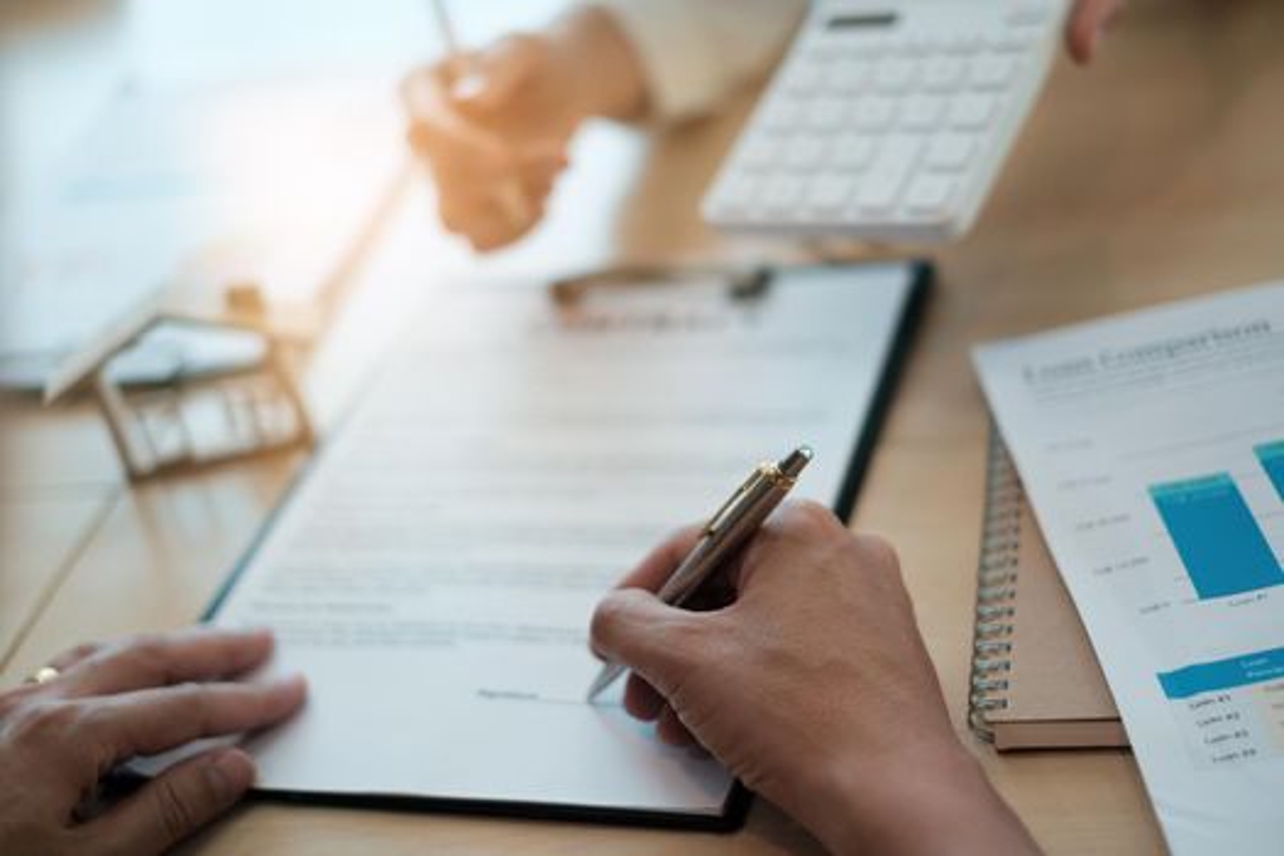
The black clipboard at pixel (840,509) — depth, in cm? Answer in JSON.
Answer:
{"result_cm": 86.3}
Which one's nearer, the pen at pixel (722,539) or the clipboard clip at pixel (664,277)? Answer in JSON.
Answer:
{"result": "pen"}
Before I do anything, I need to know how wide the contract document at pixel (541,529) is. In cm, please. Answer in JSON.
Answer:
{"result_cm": 22.5}
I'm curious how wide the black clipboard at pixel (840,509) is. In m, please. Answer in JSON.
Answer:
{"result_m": 0.226}
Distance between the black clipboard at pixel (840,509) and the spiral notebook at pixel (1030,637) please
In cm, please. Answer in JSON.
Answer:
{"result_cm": 10.5}
